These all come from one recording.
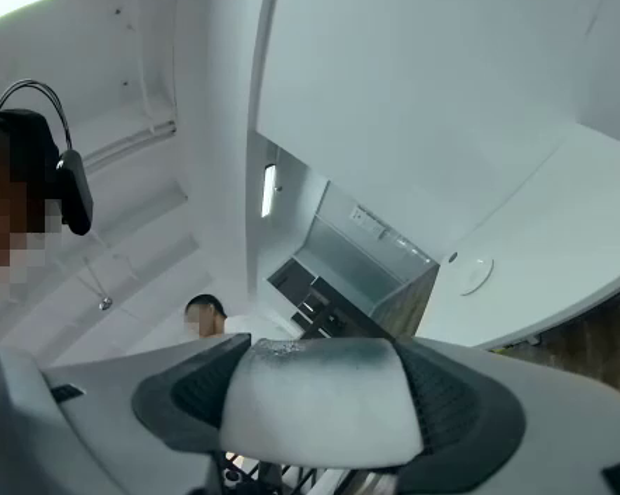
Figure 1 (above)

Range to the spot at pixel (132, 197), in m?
Roughly 2.40 metres.
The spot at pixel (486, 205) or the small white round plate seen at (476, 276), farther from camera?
The spot at pixel (486, 205).
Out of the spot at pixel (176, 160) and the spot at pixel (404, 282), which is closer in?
The spot at pixel (176, 160).
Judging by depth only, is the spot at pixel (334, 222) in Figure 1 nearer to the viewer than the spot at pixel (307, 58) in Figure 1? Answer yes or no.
No.
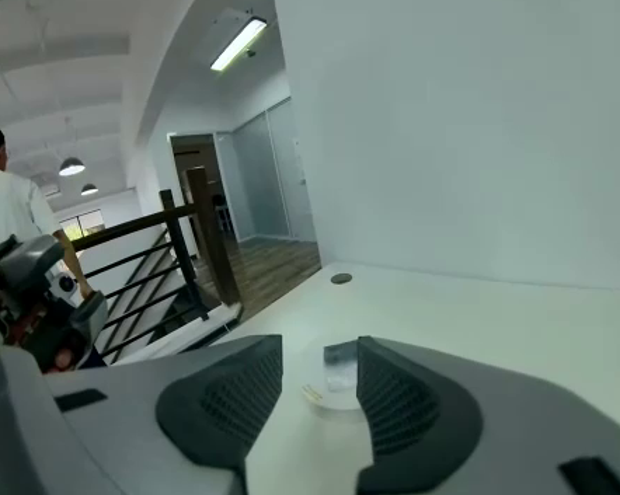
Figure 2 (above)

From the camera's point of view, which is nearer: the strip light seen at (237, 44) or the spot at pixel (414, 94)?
The spot at pixel (414, 94).
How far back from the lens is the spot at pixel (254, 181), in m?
Roughly 4.25 metres.
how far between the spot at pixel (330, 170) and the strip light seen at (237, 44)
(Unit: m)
Roughly 2.95 metres.
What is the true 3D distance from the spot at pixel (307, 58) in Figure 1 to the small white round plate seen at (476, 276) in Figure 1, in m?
Roughly 1.21 metres.
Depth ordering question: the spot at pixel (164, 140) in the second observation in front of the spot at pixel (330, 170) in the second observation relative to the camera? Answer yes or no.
No.
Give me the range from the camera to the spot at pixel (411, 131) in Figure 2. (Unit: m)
Roughly 0.41 metres.
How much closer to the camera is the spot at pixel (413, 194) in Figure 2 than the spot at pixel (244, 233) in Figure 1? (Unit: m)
1.87 metres.
